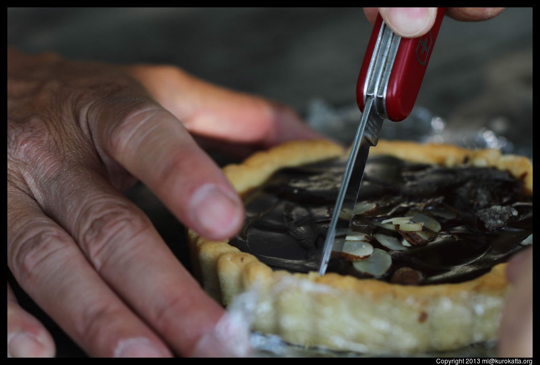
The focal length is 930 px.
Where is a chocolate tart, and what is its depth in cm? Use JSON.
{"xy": [410, 278], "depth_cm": 29.0}
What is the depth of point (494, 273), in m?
0.289
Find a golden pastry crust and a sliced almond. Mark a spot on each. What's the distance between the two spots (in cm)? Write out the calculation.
Golden pastry crust: at (356, 297), depth ≈ 28.3 cm
Sliced almond: at (374, 263), depth ≈ 29.9 cm
Gap across the image ≈ 1.2 cm
Depth gap = 29.9 - 28.3 = 1.6 cm
Distance = √(gap across the image² + depth gap²) = √(1.2² + 1.6²) = 2.0 cm
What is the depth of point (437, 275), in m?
0.293
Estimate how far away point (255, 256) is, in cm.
30.9
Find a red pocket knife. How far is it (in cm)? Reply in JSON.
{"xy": [379, 105], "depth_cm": 29.4}
